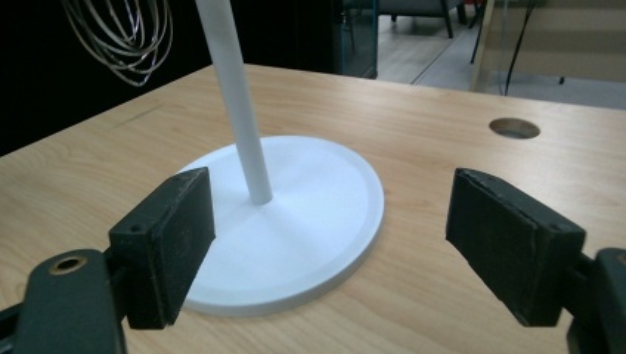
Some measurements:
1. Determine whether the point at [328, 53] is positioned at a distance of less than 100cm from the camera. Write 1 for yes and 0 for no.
0
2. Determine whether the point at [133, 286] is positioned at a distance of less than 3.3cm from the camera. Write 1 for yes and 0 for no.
0
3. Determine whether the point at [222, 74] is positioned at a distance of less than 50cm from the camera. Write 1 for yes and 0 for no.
1
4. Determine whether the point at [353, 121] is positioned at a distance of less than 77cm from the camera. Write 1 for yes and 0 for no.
1
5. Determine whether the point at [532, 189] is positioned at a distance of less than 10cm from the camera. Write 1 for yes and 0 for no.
0
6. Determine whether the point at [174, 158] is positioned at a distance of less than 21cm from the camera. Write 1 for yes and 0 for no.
0
